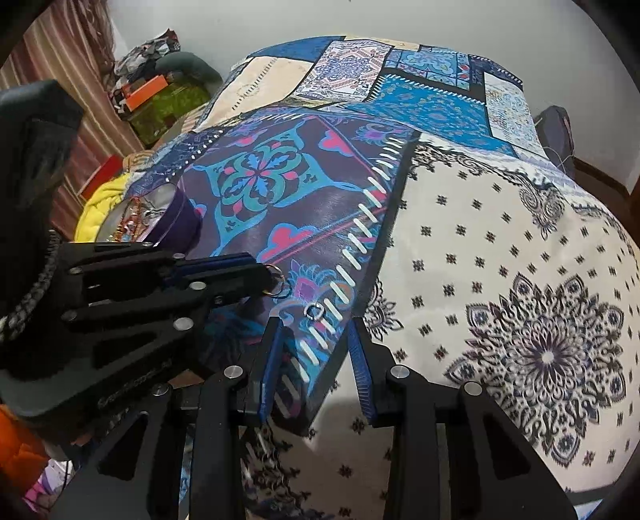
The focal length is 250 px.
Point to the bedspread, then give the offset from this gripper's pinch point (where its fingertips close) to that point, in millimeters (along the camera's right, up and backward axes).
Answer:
(499, 260), offset (109, 39, 15)

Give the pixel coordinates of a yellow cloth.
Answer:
(100, 199)

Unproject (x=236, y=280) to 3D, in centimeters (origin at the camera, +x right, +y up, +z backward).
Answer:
(-3.9, -0.8, -12.4)

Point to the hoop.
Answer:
(280, 275)

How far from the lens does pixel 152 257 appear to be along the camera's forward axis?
114mm

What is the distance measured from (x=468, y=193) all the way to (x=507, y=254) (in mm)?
46

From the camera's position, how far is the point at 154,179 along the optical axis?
23.4 cm

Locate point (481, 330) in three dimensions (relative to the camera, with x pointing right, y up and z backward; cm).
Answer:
(8.8, -3.4, -10.3)

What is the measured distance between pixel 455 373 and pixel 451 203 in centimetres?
9.9

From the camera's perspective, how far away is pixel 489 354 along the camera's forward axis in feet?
0.297

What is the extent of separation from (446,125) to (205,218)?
35.4cm

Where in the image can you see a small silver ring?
(314, 311)

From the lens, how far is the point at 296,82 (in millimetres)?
443

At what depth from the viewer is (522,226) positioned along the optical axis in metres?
0.115

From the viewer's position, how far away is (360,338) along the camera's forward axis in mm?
99

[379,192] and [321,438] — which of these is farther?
[379,192]

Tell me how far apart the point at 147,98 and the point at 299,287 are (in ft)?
5.376

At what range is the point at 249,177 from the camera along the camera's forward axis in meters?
0.180

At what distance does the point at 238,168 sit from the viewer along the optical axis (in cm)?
18.9

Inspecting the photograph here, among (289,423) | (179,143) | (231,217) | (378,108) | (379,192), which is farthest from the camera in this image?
(378,108)

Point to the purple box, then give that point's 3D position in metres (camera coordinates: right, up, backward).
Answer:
(175, 223), at (-0.091, 0.028, -0.147)

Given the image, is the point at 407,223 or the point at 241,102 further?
the point at 241,102
